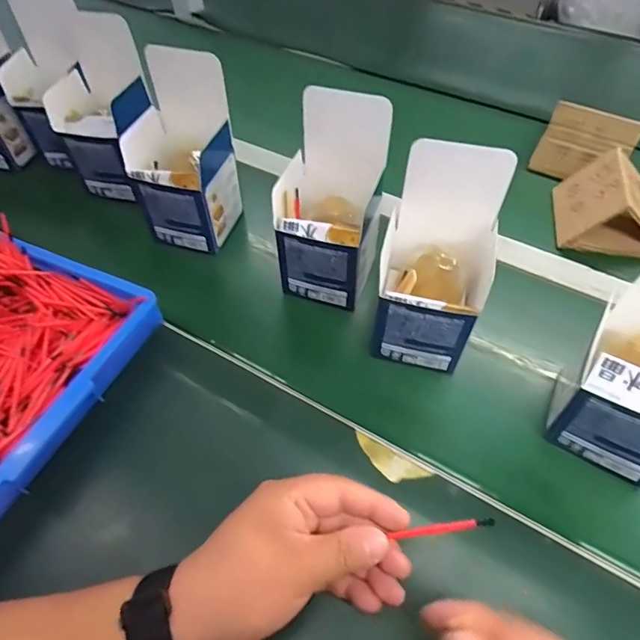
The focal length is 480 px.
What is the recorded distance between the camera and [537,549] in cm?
36.5

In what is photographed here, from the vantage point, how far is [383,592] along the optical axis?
0.971ft

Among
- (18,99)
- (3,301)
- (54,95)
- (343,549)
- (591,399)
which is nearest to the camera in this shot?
(343,549)

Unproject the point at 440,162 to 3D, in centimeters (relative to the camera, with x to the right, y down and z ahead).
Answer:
(9.5, -12.5, 37.9)

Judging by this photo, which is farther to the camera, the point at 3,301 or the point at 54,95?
the point at 54,95

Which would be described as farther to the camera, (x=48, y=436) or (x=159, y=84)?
(x=159, y=84)

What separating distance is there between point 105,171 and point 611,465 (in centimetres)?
60.2

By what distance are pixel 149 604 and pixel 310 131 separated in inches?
15.27

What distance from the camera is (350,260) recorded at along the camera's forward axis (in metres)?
0.444

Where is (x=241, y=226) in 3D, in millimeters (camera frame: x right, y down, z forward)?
(-97, -115, 588)

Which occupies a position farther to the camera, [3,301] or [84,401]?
[3,301]

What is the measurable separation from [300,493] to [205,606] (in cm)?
7.9

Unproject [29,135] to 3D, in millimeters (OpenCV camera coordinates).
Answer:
(-394, -250, 647)

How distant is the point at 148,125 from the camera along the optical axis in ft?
1.652

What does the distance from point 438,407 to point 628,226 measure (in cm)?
27.7

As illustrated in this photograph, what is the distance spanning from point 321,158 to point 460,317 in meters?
0.207

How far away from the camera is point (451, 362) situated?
1.440ft

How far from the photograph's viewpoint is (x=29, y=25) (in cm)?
60.8

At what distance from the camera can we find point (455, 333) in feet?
1.326

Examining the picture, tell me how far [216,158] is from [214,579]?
0.378 metres

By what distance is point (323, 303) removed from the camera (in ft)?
1.646

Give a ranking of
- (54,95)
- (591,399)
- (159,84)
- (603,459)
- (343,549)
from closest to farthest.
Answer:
(343,549)
(591,399)
(603,459)
(159,84)
(54,95)

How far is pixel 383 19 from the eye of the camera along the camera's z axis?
2.667ft
